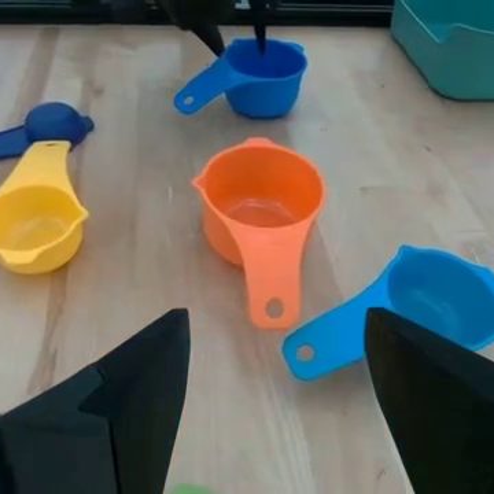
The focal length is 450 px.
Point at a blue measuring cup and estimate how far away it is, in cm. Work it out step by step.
Pixel: (240, 76)
Opposite edges: (198, 74), (301, 81)
Size in the image = sqrt((301 - 198)^2 + (81 - 74)^2) = 103 px
Physical size ≈ 9.4 cm
Distance = focal length * physical size / size in the image = 450 * 9.4 / 103 = 41.1 cm
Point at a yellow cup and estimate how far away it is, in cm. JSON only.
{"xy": [30, 218], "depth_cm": 31.7}
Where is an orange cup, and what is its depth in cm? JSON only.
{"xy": [260, 184], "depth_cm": 33.6}
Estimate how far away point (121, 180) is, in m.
0.364
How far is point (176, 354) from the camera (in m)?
0.088
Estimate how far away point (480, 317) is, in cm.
26.3
